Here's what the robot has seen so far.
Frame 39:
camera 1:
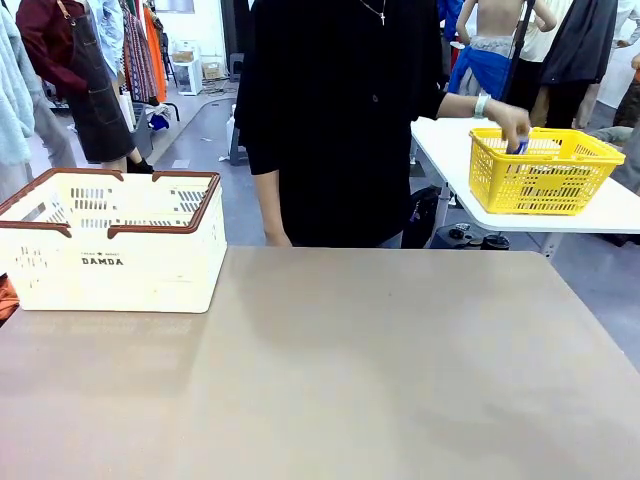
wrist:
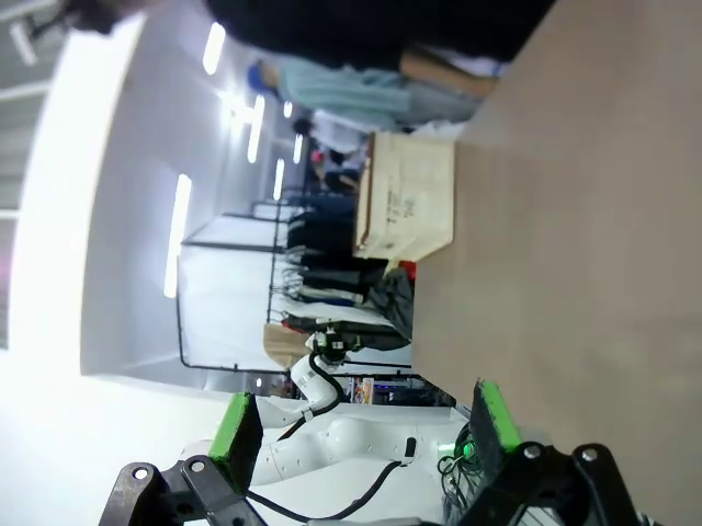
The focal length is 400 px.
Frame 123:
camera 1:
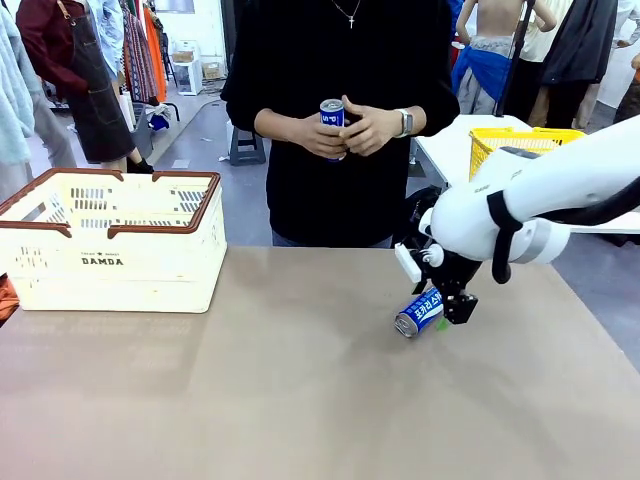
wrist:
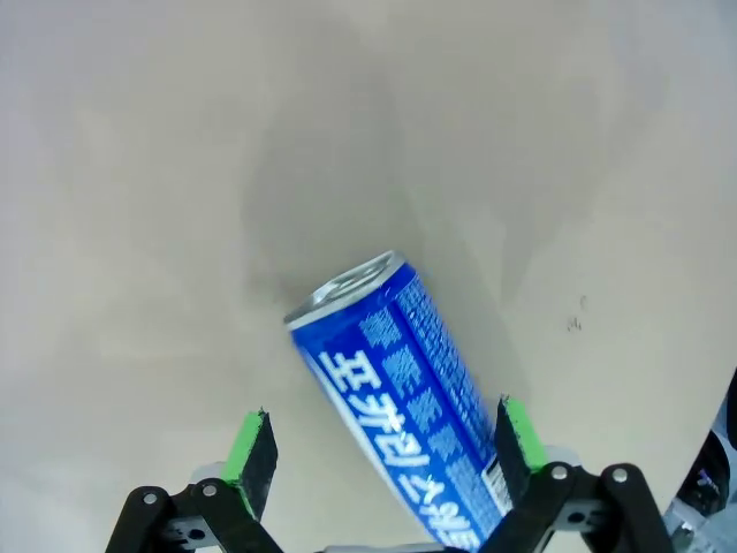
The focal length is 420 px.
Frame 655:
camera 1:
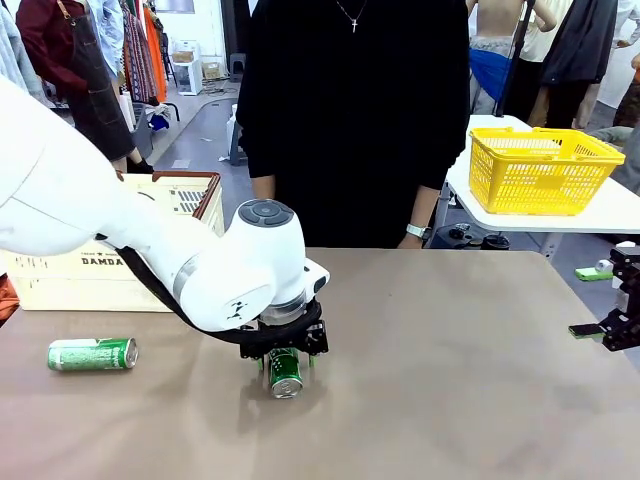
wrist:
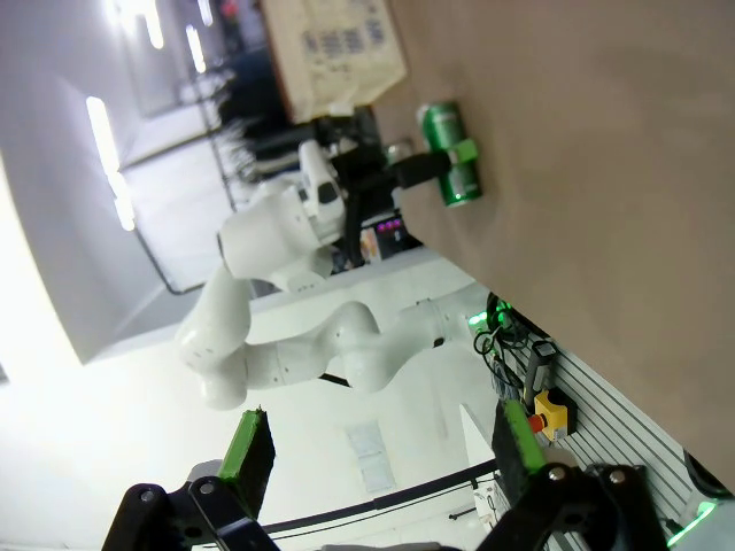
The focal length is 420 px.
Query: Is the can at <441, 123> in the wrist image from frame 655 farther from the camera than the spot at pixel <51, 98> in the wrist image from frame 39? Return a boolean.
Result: false
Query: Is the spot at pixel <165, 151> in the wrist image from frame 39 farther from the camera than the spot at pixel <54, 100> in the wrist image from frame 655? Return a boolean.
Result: true
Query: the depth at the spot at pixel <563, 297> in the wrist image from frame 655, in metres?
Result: ~0.40 m
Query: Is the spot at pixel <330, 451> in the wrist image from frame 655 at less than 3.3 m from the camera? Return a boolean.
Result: true
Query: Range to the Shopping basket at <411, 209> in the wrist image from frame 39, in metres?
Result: ~0.89 m
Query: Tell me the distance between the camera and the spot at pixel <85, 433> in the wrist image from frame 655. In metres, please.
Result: ~1.74 m
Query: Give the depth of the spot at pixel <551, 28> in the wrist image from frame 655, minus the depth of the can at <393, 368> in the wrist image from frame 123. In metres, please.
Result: 0.12 m
